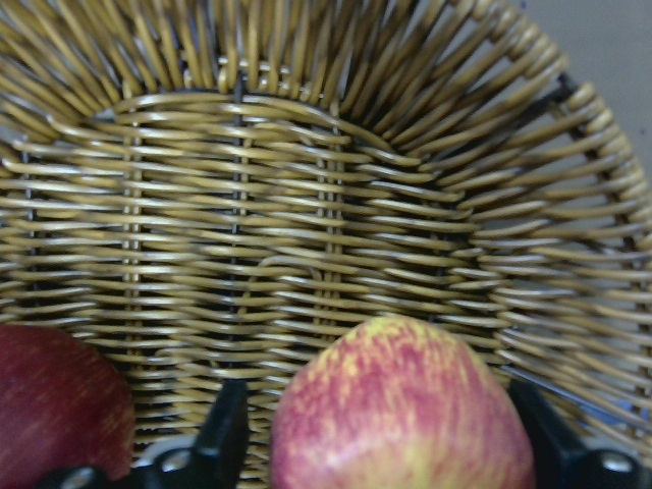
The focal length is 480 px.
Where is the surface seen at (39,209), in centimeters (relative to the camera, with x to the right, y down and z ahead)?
(-9.6, -1.1, 15.4)

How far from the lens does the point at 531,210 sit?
139 millimetres

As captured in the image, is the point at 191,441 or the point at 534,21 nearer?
the point at 191,441

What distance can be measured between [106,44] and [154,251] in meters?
0.065

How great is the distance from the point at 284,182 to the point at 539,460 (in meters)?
0.105

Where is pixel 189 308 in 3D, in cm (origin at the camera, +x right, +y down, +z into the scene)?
(-5.0, 2.2, 16.4)

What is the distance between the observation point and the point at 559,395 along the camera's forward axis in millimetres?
155

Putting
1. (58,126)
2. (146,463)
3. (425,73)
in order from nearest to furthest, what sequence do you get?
(146,463)
(425,73)
(58,126)

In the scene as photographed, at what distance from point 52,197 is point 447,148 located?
12.8cm

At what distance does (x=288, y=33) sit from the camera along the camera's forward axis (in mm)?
130

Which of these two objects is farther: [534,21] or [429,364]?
[534,21]

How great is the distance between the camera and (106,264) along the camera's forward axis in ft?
0.526

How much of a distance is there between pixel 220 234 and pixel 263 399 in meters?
0.062

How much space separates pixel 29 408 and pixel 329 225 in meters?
0.097

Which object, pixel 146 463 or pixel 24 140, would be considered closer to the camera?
pixel 146 463

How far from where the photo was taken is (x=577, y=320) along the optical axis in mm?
145

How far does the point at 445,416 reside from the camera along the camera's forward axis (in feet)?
0.352

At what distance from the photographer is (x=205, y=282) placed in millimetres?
161

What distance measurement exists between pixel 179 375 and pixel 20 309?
5.8 cm

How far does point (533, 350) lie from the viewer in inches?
6.18

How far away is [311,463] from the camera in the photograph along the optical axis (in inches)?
4.20

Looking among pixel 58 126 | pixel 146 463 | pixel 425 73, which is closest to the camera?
pixel 146 463

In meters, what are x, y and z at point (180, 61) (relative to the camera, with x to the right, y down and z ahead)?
(-0.047, -0.055, 0.144)
